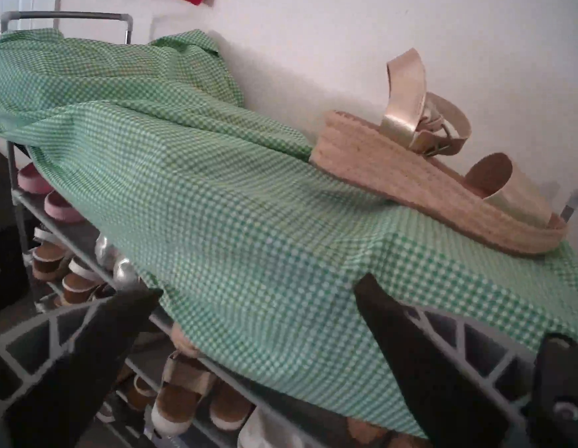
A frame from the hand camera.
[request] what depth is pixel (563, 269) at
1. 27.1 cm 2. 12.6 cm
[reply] 1.
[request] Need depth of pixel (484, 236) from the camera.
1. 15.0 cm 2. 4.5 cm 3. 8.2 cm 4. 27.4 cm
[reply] 4.
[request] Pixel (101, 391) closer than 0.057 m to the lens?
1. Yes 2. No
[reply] 2.
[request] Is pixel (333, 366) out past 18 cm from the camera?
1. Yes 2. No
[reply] 1.
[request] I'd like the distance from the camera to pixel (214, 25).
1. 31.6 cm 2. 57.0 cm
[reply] 2.
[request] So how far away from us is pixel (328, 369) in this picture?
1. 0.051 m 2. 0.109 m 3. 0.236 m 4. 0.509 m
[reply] 3.
